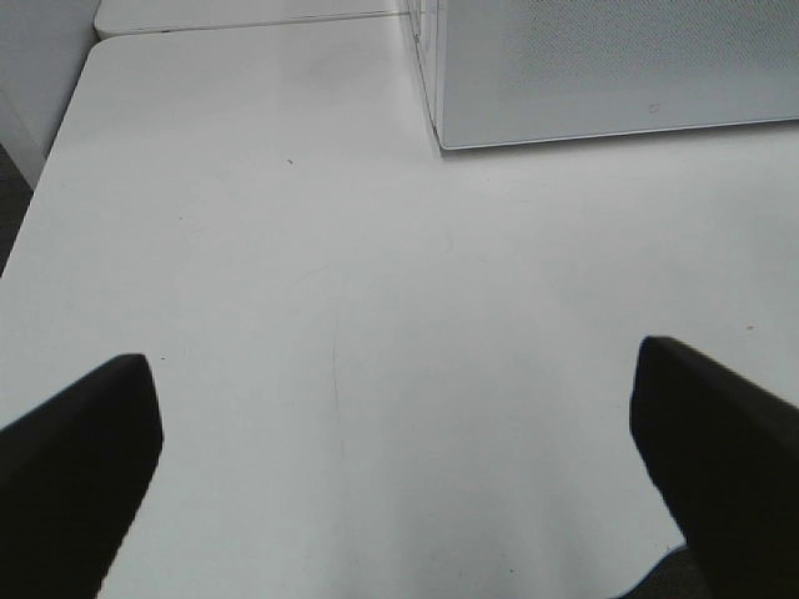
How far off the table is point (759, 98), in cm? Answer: 4 cm
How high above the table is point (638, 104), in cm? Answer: 4 cm
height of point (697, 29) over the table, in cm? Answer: 10 cm
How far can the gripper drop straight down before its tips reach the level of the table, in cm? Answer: 24 cm
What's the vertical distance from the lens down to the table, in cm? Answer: 35 cm
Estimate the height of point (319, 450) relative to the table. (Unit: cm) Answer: 0 cm
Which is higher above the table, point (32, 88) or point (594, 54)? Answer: point (594, 54)
